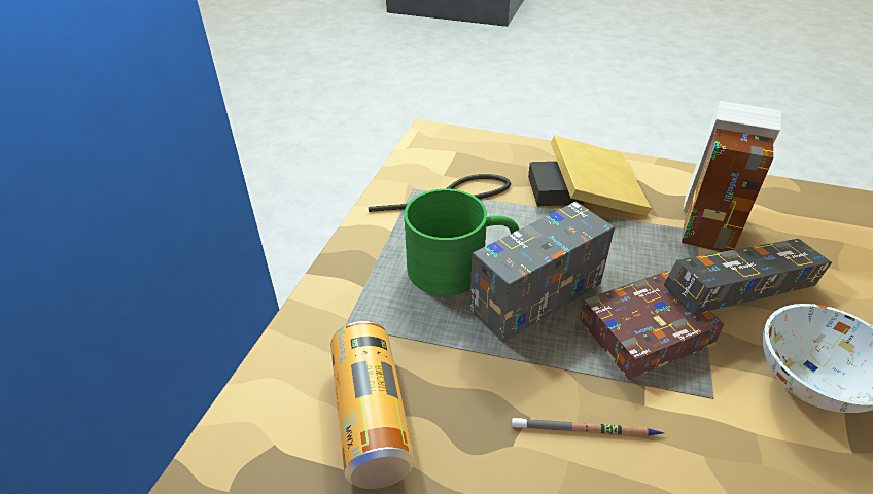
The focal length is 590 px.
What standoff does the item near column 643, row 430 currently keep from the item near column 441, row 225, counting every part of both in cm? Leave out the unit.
16

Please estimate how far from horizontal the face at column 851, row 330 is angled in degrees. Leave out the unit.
70

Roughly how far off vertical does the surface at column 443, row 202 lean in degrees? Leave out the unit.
0

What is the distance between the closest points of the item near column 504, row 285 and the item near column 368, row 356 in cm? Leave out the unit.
10

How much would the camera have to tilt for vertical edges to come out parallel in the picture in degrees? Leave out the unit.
41

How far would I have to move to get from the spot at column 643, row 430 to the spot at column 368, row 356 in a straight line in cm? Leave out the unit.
24

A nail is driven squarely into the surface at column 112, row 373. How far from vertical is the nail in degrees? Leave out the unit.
90

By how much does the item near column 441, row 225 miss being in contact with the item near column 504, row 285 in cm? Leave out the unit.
2

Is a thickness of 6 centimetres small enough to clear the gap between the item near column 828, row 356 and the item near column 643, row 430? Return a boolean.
True

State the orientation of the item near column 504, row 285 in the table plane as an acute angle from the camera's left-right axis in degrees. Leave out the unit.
36

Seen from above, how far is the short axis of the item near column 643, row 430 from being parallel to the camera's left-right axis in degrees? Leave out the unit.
85

